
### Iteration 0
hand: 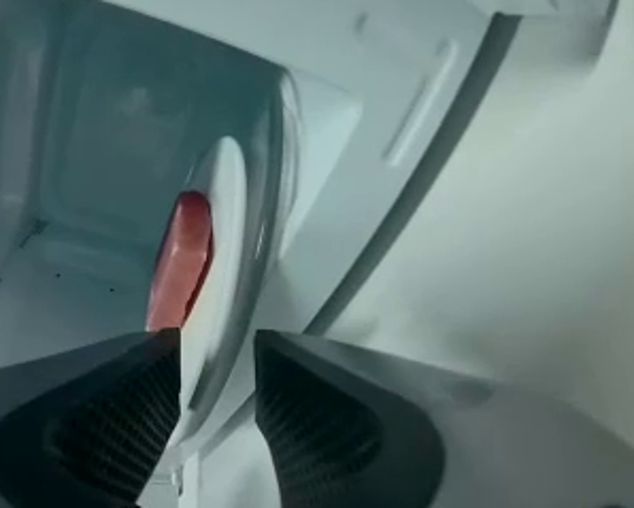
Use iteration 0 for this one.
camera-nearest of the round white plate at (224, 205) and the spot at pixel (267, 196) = the spot at pixel (267, 196)
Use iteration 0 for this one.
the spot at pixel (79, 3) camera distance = 17 cm

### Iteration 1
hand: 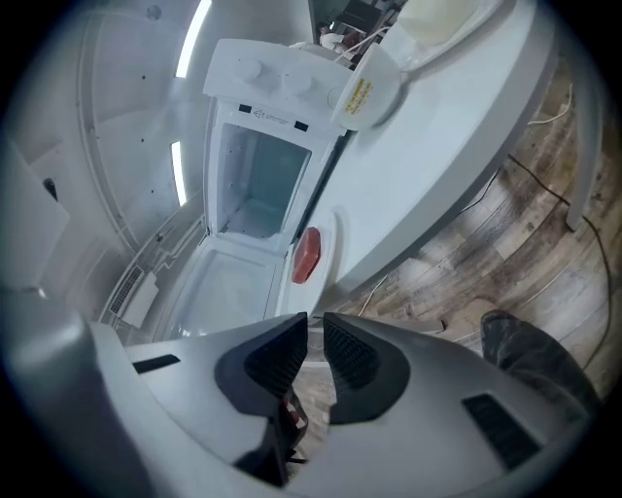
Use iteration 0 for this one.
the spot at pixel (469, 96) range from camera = 11 cm
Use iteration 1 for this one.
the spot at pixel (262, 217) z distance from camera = 51 cm
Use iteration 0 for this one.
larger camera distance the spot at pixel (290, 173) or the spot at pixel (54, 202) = the spot at pixel (54, 202)
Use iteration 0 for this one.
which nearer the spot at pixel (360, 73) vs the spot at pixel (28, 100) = the spot at pixel (360, 73)
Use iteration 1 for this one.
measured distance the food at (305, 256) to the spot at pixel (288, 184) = 43 cm
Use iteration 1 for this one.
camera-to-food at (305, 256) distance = 16 cm
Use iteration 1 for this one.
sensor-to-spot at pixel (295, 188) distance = 29 cm
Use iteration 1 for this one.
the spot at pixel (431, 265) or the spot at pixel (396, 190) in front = the spot at pixel (396, 190)
